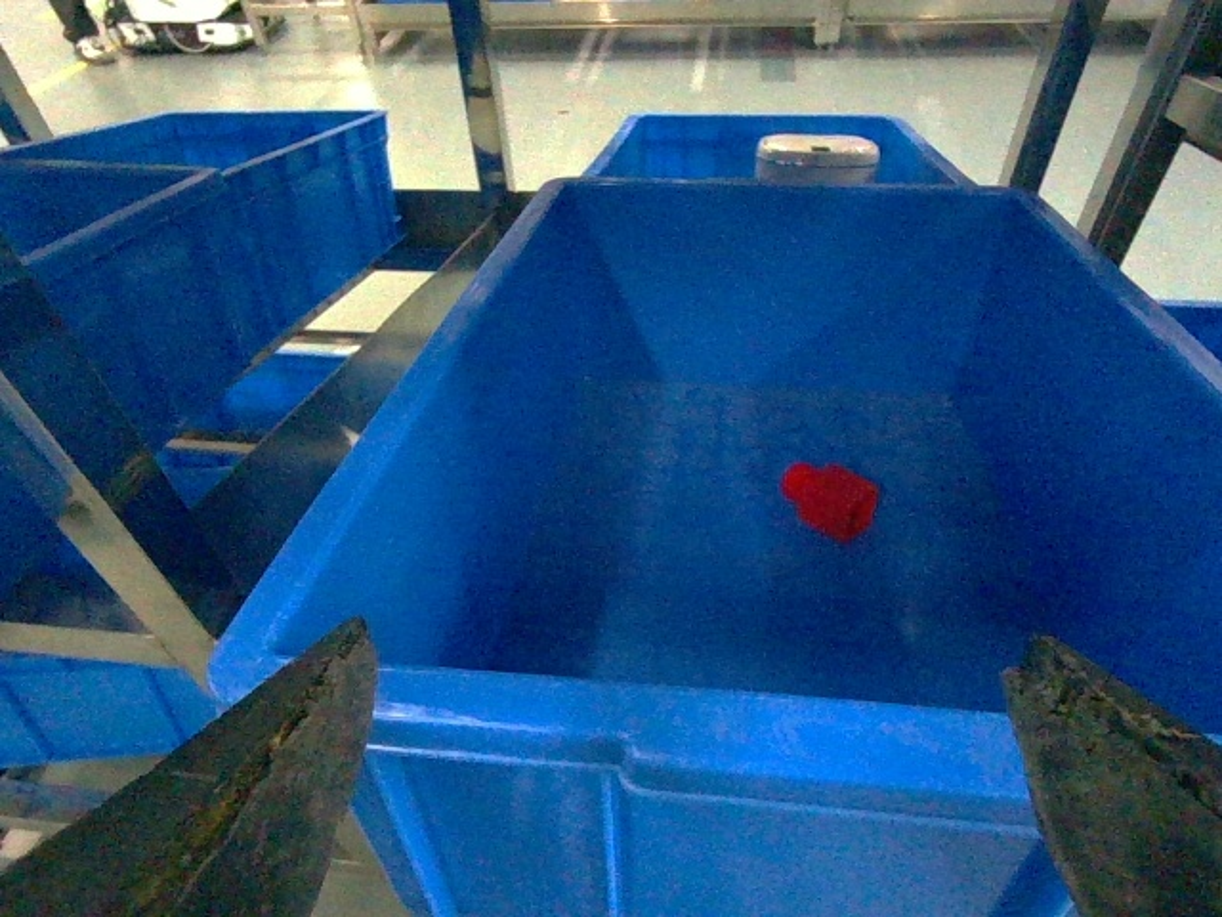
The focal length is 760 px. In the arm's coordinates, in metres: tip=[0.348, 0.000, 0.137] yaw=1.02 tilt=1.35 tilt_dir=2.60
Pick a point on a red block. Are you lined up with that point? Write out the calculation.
Red block: at (831, 501)
Going straight down, the gripper lands: below the image
Gap right in the image ≈ 0.106 m
Gap up in the image ≈ 0.286 m
Image right, in the arm's axes = (cos(yaw), sin(yaw)) = (cos(1.02), sin(1.02)) = (0.523, 0.852)
Image up, in the arm's axes = (-sin(yaw), cos(yaw)) = (-0.852, 0.523)
Move = gap right * image right + gap up * image up = 0.106 * (0.523, 0.852) + 0.286 * (-0.852, 0.523) = (-0.188, 0.240) m
New position = tip + move = (0.348, 0.000) + (-0.188, 0.240) = (0.160, 0.240) m
Distance to move = sqrt((-0.188)^2 + 0.240^2) = 0.305 m
Lined up (within 0.02 m)? 0.305 >= 0.02, so no
